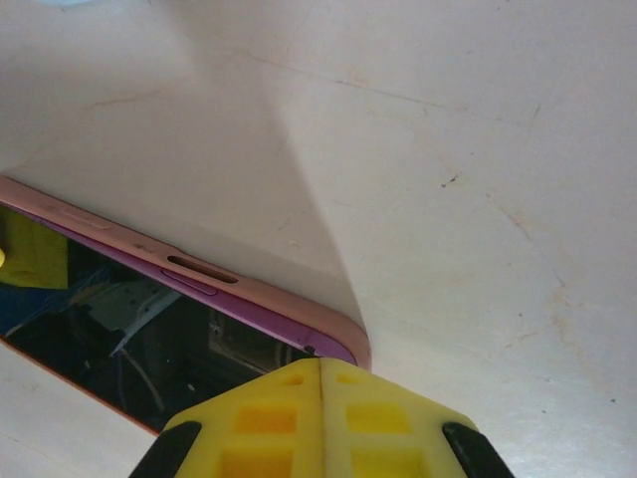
Give the 3D distance separating the spot at [608, 180] and the spot at [459, 163]. Answer in inches. Roughly is fine. Number only. Answer: 1
What's the depth to the spot at [608, 180], in inches? Roughly is fine. Number only. Answer: 3
Checking: how far is the spot at [427, 164] from my camera right now, in inches? Roughly is fine. Number only. Answer: 3
Estimate how far from the lens the spot at [459, 163] is. Answer in inches. Roughly is fine. Number only. Answer: 3
I want to know how far the spot at [138, 285] is from the camera. Answer in inches. Roughly is fine. Number only. Answer: 5
Of the spot at [502, 170] and the spot at [323, 267], which sits deeper in the scene? Answer: spot at [323, 267]
What's the depth to the spot at [632, 366], in inches? Roughly is fine. Number only. Answer: 3
